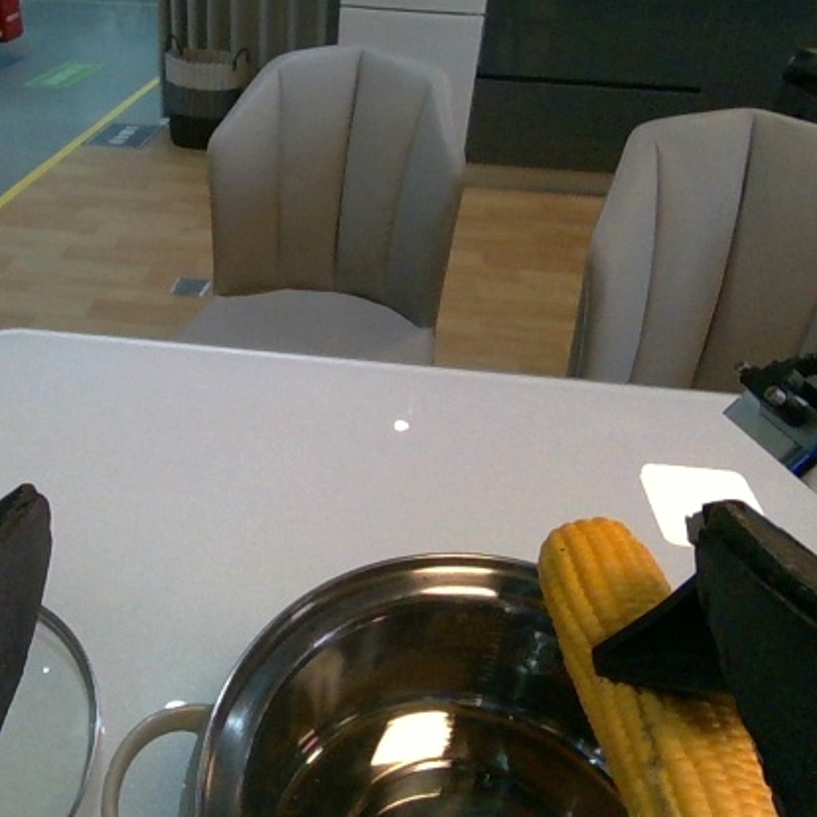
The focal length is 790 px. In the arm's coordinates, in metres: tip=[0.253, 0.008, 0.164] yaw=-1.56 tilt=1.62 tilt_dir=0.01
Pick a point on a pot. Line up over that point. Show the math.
Pot: at (407, 689)
Spot straight below the gripper: below the picture
Offset right in the picture ≈ 0.053 m
Offset up in the picture ≈ 0.184 m
Picture right, in the arm's axes = (cos(yaw), sin(yaw)) = (cos(-1.56), sin(-1.56)) = (0.011, -1.000)
Picture up, in the arm's axes = (-sin(yaw), cos(yaw)) = (1.000, 0.011)
Move = offset right × picture right + offset up × picture up = 0.053 × (0.011, -1.000) + 0.184 × (1.000, 0.011) = (0.185, -0.051) m
New position = tip + move = (0.253, 0.008) + (0.185, -0.051) = (0.438, -0.043) m
Length of the move = √(0.185² + (-0.051)²) = 0.192 m
Lined up to begin with (within 0.02 m)? 0.192 ≥ 0.02, so no
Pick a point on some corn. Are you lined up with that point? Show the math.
Corn: at (679, 752)
Spot straight below the gripper: below the picture
Offset right in the picture ≈ 0.113 m
Offset up in the picture ≈ 0.076 m
Picture right, in the arm's axes = (cos(yaw), sin(yaw)) = (cos(-1.56), sin(-1.56)) = (0.011, -1.000)
Picture up, in the arm's axes = (-sin(yaw), cos(yaw)) = (1.000, 0.011)
Move = offset right × picture right + offset up × picture up = 0.113 × (0.011, -1.000) + 0.076 × (1.000, 0.011) = (0.077, -0.112) m
New position = tip + move = (0.253, 0.008) + (0.077, -0.112) = (0.330, -0.104) m
Length of the move = √(0.077² + (-0.112)²) = 0.136 m
Lined up (within 0.02 m)? 0.136 ≥ 0.02, so no
